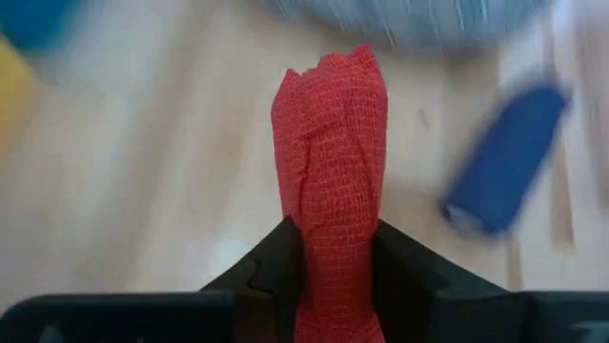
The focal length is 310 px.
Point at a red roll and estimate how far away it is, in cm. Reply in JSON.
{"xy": [331, 181], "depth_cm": 8.5}
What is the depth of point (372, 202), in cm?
8.7
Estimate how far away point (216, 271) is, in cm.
19.2
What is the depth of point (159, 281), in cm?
18.9
